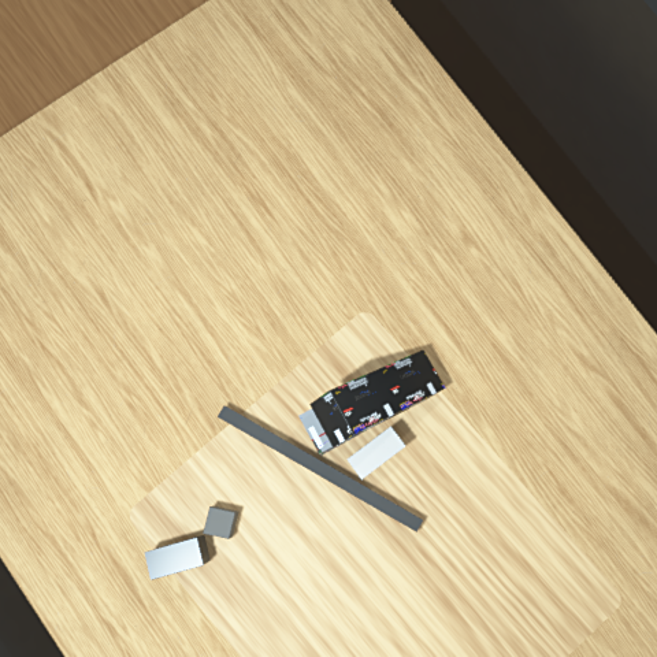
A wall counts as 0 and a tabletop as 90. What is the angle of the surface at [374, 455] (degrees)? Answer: 90°
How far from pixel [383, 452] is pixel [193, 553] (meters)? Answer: 0.25 m
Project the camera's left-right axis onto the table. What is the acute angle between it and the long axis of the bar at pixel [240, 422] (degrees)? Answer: 30°
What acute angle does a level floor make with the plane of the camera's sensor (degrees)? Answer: 10°
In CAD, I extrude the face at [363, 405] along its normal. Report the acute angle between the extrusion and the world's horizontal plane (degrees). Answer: 49°
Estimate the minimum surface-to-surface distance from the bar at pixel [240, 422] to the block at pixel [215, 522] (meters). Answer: 0.08 m
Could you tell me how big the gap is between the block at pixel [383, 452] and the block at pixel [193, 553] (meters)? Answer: 0.19 m
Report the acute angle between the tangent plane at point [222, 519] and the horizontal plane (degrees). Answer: 1°
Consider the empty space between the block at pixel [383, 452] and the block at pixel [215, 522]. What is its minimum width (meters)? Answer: 0.14 m
